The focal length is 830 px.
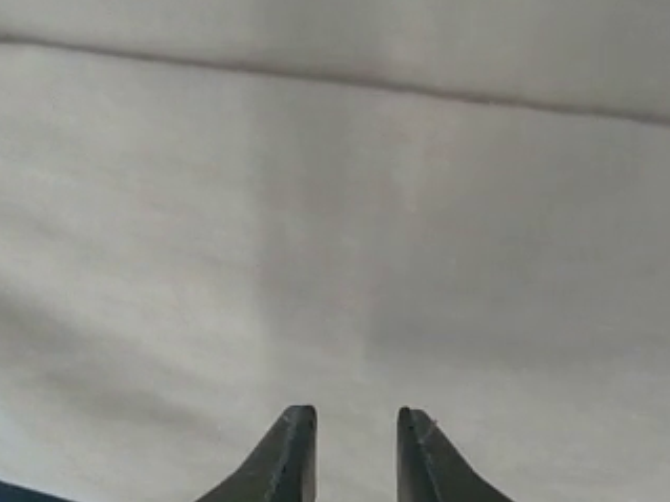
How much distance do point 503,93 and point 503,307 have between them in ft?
0.130

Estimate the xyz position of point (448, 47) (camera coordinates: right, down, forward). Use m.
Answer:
(0.020, -0.035, 0.145)

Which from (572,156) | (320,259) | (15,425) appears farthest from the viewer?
(15,425)

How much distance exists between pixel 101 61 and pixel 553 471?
12.1 cm

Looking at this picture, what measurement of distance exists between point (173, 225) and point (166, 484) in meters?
0.066

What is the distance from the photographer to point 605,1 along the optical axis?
135mm

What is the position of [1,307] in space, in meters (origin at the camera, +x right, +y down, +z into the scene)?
(-0.077, 0.013, 0.191)

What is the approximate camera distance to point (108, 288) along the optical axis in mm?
181

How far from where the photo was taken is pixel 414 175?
0.501 feet

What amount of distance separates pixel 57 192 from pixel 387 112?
7.4cm

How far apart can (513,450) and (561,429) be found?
11 mm

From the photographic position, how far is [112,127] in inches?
6.64

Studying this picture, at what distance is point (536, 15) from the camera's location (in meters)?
0.139

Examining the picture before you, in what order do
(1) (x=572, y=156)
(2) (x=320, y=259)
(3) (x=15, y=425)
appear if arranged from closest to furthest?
(1) (x=572, y=156), (2) (x=320, y=259), (3) (x=15, y=425)

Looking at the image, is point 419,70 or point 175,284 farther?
point 175,284

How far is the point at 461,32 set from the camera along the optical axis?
0.144 metres

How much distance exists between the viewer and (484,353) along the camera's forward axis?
0.523ft

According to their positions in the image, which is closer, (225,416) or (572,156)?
(572,156)

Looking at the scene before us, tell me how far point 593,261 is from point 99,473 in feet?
0.422

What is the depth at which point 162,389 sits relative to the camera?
18.5 cm

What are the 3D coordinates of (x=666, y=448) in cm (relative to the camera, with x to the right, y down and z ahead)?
(6.4, 3.8, 15.4)

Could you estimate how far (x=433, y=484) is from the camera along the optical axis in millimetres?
104

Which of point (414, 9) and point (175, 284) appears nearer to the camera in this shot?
point (414, 9)
